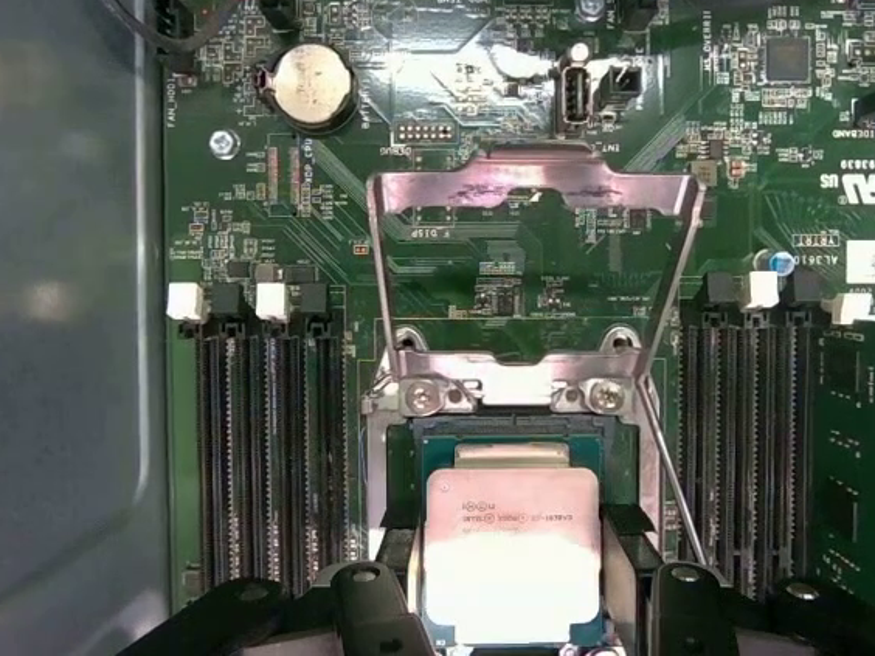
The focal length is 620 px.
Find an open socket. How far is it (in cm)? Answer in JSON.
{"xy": [522, 376], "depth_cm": 15.8}
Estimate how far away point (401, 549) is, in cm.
12.2
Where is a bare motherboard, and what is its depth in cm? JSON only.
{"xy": [495, 67], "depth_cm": 16.0}
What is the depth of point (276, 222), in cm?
16.1
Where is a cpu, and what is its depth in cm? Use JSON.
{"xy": [511, 554], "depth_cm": 14.8}
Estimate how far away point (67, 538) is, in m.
0.126
